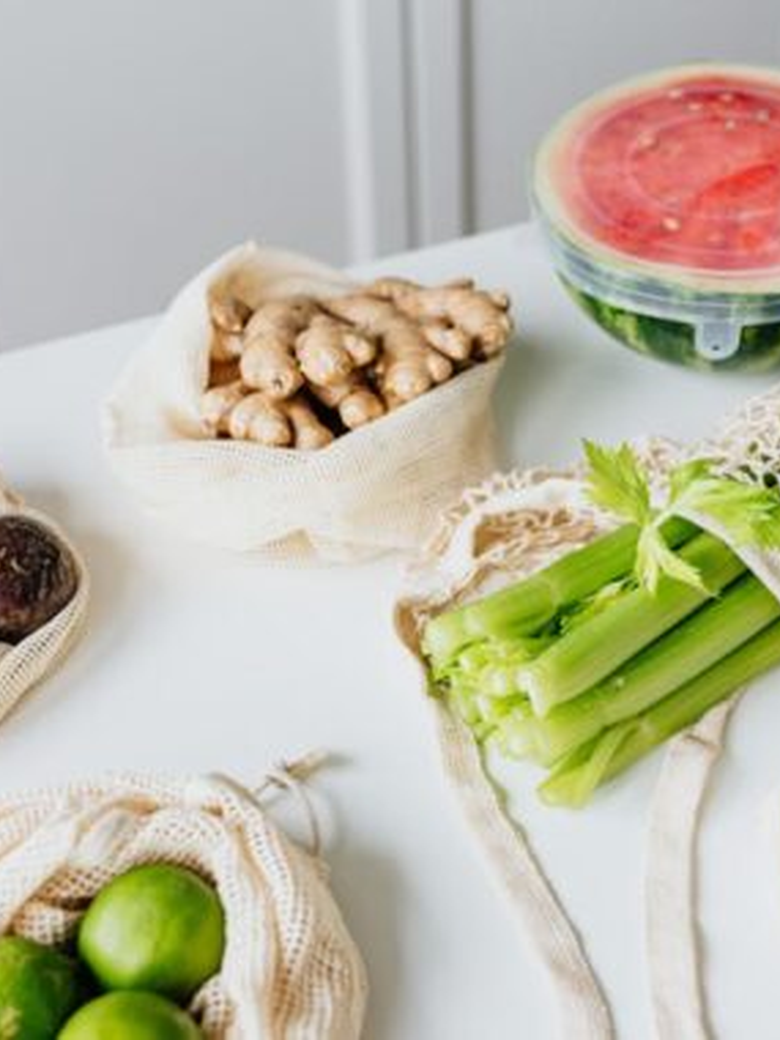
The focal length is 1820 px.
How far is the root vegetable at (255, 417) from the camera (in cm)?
104.0
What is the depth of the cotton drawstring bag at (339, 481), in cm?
104.7
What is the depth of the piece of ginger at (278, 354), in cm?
105.8
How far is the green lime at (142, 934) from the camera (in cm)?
80.2
